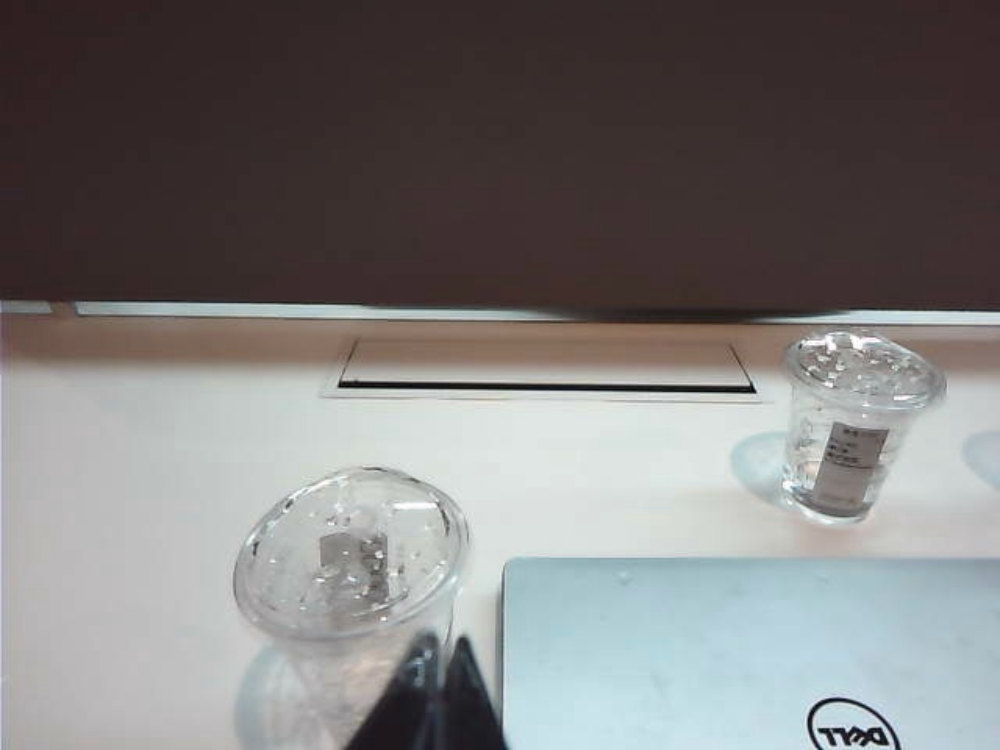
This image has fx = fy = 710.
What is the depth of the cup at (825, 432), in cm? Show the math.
Physical size ~ 12.8 cm
Endpoints: (783, 499), (885, 340)
Size in the image = sqrt((885 - 783)**2 + (499 - 340)**2) = 189 px
Distance from the camera = focal length * physical size / size in the image = 710 * 12.8 / 189 = 48.1 cm
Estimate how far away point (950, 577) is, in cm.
42.0
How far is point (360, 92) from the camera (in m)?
0.612
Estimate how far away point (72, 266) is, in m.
0.707
